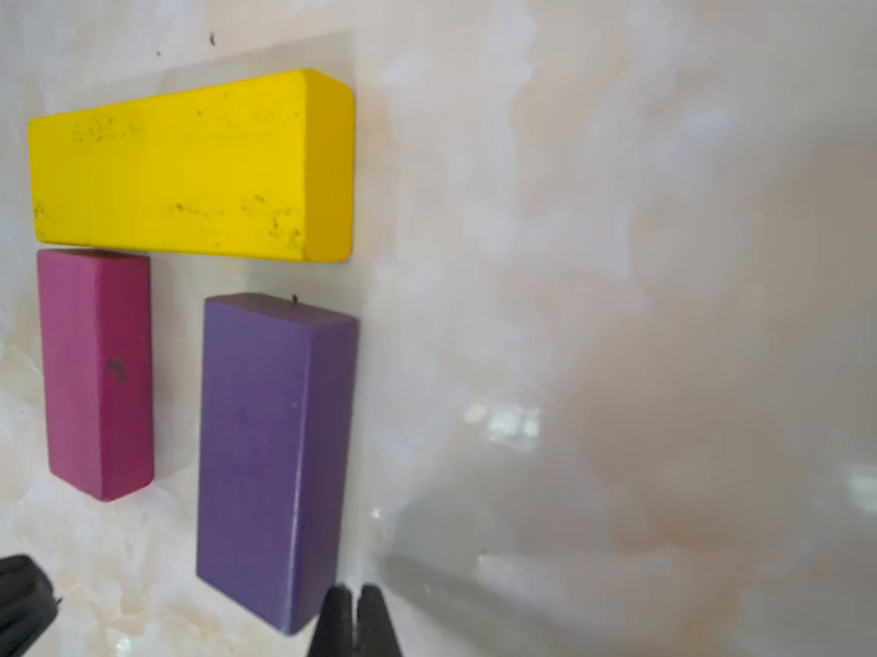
Planning a pinch grasp on the pink block at pixel x=90, y=283: how wide is it? Report lengths in m.
Answer:
0.030 m
Compute the real length of the pink block at pixel x=90, y=283. Report lengths in m.
Answer:
0.060 m
At what distance from the camera does the yellow block at pixel x=216, y=170 appear? Report lengths in m.
Answer:
0.096 m
